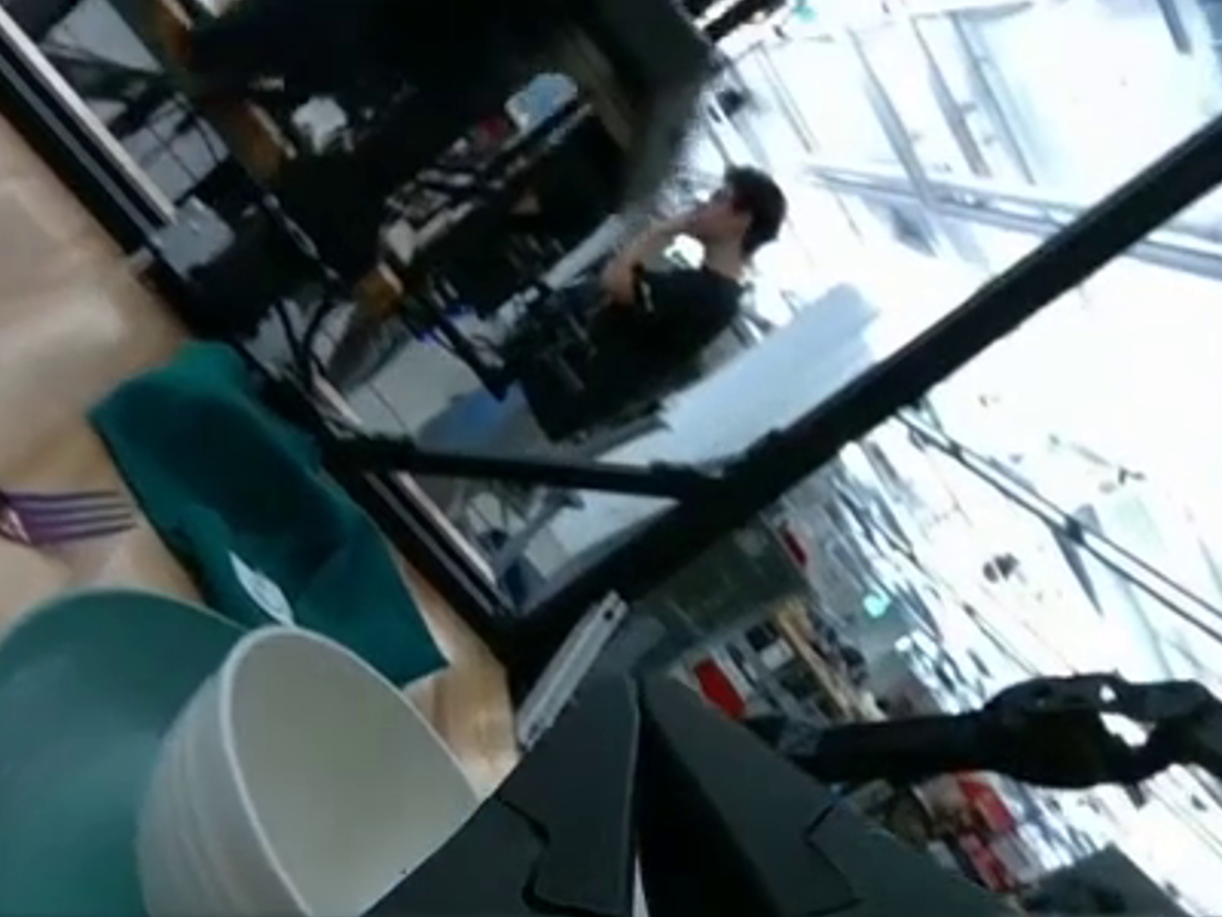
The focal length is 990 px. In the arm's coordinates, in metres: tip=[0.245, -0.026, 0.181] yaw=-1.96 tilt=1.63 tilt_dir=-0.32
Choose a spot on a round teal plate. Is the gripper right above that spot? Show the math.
Round teal plate: pixel (102, 661)
Spot straight below the gripper: below the picture
Offset right in the picture: about -0.041 m
Offset up in the picture: about 0.232 m
Picture right, in the arm's axes = (cos(yaw), sin(yaw)) = (cos(-1.96), sin(-1.96)) = (-0.379, -0.925)
Picture up, in the arm's axes = (-sin(yaw), cos(yaw)) = (0.925, -0.379)
Move = offset right * picture right + offset up * picture up = -0.041 * (-0.379, -0.925) + 0.232 * (0.925, -0.379) = (0.230, -0.050) m
Target = tip + move = (0.245, -0.026) + (0.230, -0.050) = (0.475, -0.076) m
Length of the move = sqrt(0.230^2 + (-0.050)^2) = 0.235 m
Lined up (within 0.02 m)? 0.235 >= 0.02, so no
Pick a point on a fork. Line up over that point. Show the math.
Fork: pixel (47, 518)
Spot straight below the gripper: below the picture
Offset right in the picture: about -0.102 m
Offset up in the picture: about 0.301 m
Picture right, in the arm's axes = (cos(yaw), sin(yaw)) = (cos(-1.96), sin(-1.96)) = (-0.379, -0.925)
Picture up, in the arm's axes = (-sin(yaw), cos(yaw)) = (0.925, -0.379)
Move = offset right * picture right + offset up * picture up = -0.102 * (-0.379, -0.925) + 0.301 * (0.925, -0.379) = (0.317, -0.020) m
Target = tip + move = (0.245, -0.026) + (0.317, -0.020) = (0.562, -0.046) m
Length of the move = sqrt(0.317^2 + (-0.020)^2) = 0.318 m
Lined up before moving (within 0.02 m)? 0.318 >= 0.02, so no
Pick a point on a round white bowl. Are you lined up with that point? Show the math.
Round white bowl: pixel (313, 790)
Spot straight below the gripper: below the picture
Offset right in the picture: about 0.045 m
Offset up in the picture: about 0.238 m
Picture right, in the arm's axes = (cos(yaw), sin(yaw)) = (cos(-1.96), sin(-1.96)) = (-0.379, -0.925)
Picture up, in the arm's axes = (-sin(yaw), cos(yaw)) = (0.925, -0.379)
Move = offset right * picture right + offset up * picture up = 0.045 * (-0.379, -0.925) + 0.238 * (0.925, -0.379) = (0.203, -0.132) m
Target = tip + move = (0.245, -0.026) + (0.203, -0.132) = (0.448, -0.158) m
Length of the move = sqrt(0.203^2 + (-0.132)^2) = 0.242 m
Lined up (within 0.02 m)? 0.242 >= 0.02, so no
